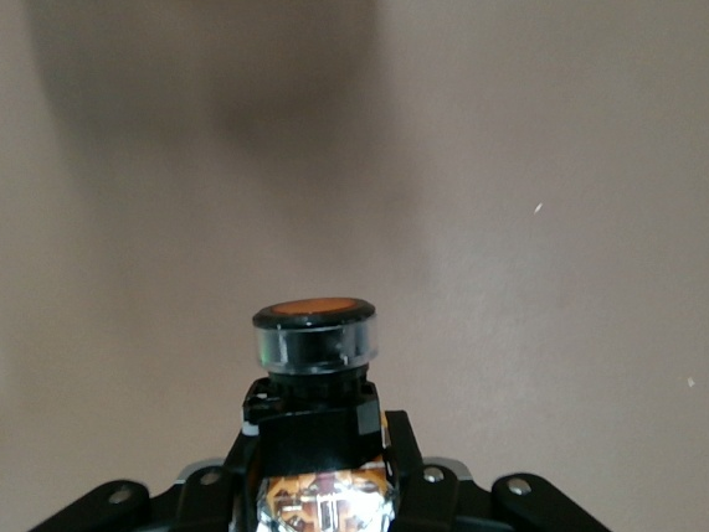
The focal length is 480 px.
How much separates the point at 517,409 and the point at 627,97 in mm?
233

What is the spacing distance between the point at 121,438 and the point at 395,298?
252mm

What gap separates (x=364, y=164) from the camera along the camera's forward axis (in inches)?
13.48

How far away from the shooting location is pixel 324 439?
127 millimetres

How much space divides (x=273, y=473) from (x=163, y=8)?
341 mm

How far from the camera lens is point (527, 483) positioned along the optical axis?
0.354ft

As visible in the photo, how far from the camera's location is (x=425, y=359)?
1.174ft

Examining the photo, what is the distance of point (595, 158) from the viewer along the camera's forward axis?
32.5 centimetres

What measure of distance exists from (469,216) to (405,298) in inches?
2.95

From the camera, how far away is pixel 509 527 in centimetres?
10.0

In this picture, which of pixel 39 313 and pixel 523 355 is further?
pixel 39 313

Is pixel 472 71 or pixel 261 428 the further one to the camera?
pixel 472 71

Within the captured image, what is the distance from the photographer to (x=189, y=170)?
14.00 inches

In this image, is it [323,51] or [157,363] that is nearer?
[323,51]

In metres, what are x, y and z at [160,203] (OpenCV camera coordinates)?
(-0.146, -0.047, 0.361)

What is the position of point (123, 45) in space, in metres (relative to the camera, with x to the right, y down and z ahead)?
(-0.168, -0.161, 0.348)

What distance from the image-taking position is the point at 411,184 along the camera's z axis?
1.118ft
